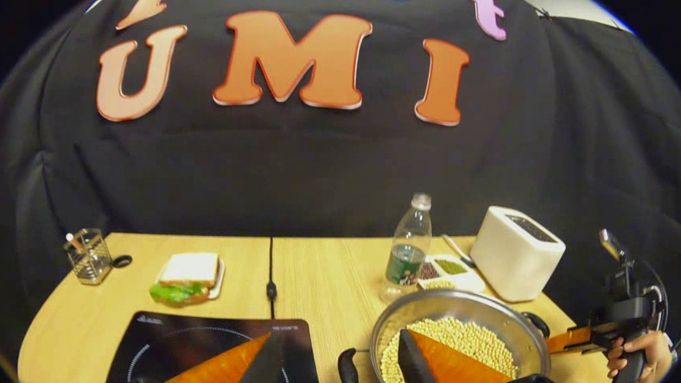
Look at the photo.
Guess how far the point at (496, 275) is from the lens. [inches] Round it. 18 in, roughly.
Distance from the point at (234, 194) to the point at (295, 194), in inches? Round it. Around 6 in.
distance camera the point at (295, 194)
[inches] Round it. Close to 24 in.
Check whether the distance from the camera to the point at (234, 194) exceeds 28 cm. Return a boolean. True
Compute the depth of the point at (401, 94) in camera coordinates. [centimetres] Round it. 56 cm or so.
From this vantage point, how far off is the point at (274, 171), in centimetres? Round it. Close to 58 cm.
